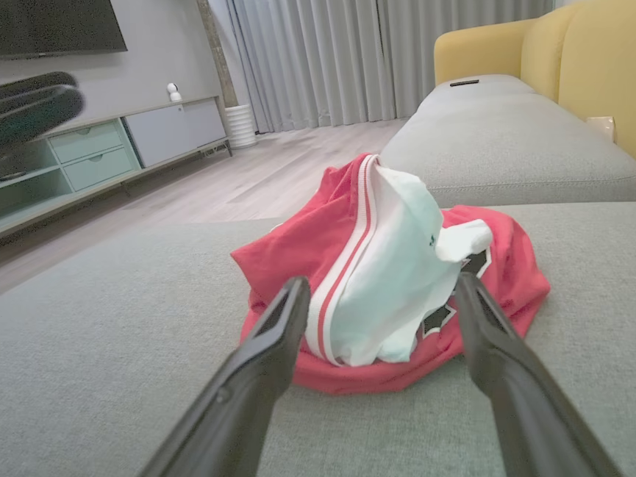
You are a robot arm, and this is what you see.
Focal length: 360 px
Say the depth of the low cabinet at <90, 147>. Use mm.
2191 mm
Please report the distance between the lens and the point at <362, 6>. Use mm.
3421 mm
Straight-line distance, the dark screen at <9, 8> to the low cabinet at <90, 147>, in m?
0.775 m
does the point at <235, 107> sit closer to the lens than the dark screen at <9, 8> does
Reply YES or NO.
NO
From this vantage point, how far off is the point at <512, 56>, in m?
2.348 m
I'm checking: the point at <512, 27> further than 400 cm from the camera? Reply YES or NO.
NO
